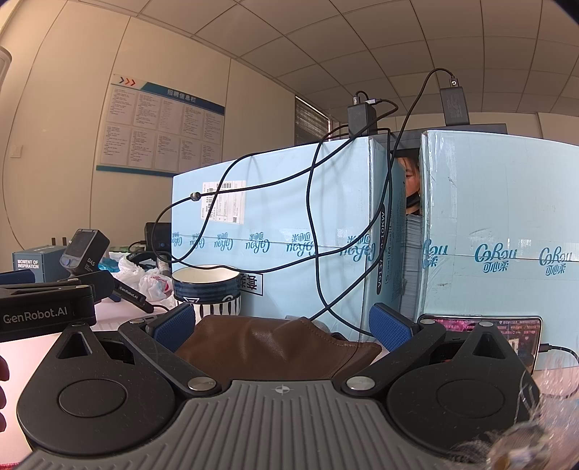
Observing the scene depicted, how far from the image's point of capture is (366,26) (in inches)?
65.79

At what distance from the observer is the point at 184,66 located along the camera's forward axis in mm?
1888

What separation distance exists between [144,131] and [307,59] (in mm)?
1786

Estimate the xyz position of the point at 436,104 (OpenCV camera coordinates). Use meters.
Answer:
(2.126, -1.856, 2.881)

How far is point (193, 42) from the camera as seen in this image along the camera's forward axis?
1.90 m

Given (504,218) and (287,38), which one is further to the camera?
(287,38)

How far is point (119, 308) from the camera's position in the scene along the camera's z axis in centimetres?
42.9

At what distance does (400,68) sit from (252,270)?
2.95 metres

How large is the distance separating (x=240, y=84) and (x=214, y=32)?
2.227ft

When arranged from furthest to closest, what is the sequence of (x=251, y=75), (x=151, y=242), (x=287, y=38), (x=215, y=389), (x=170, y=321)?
(x=251, y=75)
(x=287, y=38)
(x=151, y=242)
(x=170, y=321)
(x=215, y=389)

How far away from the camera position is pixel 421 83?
2462 millimetres

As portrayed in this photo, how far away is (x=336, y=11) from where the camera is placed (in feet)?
5.03

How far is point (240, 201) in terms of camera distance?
1.442 ft

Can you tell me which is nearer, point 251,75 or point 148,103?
point 148,103

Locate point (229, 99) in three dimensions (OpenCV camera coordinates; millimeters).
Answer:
(-490, -1373, 2353)

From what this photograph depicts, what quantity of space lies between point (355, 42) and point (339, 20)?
0.36 metres

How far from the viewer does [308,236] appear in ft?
1.17

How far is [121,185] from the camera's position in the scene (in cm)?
163.6

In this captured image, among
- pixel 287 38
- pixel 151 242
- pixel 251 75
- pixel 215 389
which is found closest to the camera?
pixel 215 389

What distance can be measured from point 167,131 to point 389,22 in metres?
2.06

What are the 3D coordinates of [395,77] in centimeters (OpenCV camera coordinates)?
(131.9, -186.1, 247.4)

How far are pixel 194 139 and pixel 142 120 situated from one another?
507mm

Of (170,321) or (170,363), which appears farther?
(170,321)
